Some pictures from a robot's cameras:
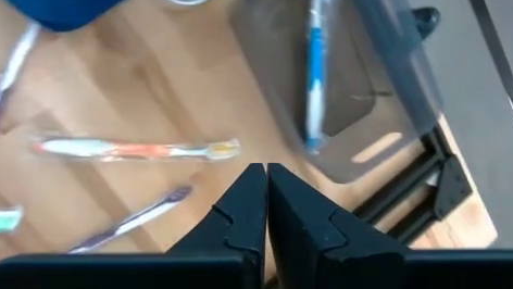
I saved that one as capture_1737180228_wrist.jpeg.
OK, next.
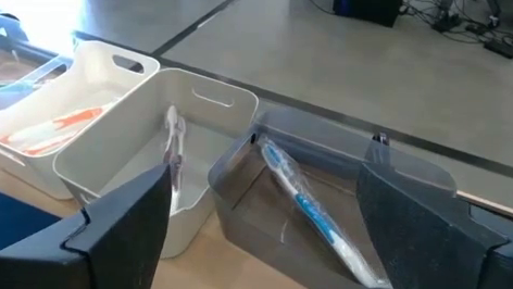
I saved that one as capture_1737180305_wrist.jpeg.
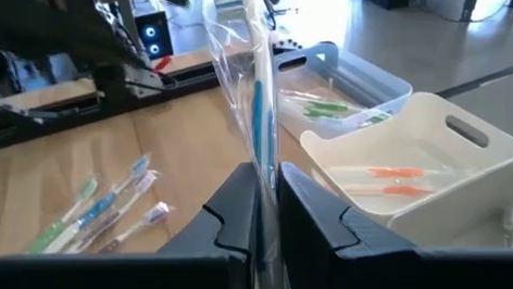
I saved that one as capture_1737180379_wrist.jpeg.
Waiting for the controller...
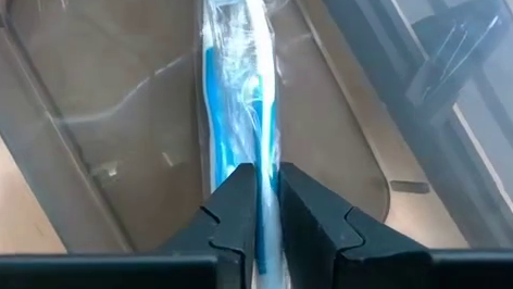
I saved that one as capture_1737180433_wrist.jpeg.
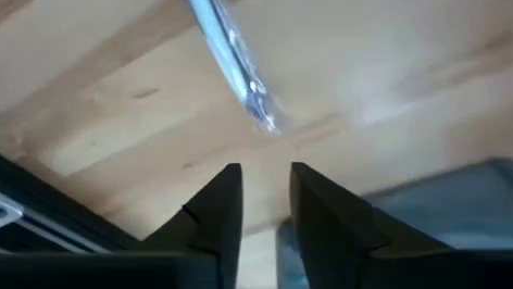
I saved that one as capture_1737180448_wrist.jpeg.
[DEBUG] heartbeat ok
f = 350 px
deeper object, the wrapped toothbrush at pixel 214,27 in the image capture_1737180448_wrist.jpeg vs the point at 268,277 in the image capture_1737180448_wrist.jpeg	The point at 268,277 in the image capture_1737180448_wrist.jpeg.
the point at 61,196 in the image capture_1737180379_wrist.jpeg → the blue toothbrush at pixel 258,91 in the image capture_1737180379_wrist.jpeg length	437 millimeters.
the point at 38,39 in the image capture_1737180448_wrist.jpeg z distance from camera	144 millimeters.
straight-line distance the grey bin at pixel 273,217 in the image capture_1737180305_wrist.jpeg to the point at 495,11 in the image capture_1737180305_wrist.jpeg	2958 millimeters.
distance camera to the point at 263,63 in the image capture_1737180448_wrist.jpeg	167 millimeters.
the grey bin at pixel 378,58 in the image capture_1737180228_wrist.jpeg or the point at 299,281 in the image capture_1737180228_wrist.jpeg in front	The point at 299,281 in the image capture_1737180228_wrist.jpeg.
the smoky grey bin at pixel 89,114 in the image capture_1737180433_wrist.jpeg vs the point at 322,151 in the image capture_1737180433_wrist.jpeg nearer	The smoky grey bin at pixel 89,114 in the image capture_1737180433_wrist.jpeg.
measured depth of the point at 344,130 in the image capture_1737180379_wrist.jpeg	436 millimeters.
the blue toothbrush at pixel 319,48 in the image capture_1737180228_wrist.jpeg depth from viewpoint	350 millimeters.
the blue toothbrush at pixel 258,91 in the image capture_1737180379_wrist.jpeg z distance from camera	115 millimeters.
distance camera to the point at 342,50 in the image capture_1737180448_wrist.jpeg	167 millimeters.
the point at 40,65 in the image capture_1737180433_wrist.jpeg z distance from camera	130 millimeters.
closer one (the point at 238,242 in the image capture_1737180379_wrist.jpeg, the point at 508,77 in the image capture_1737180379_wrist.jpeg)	The point at 238,242 in the image capture_1737180379_wrist.jpeg.
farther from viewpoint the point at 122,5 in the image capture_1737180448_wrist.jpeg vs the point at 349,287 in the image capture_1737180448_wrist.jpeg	The point at 122,5 in the image capture_1737180448_wrist.jpeg.
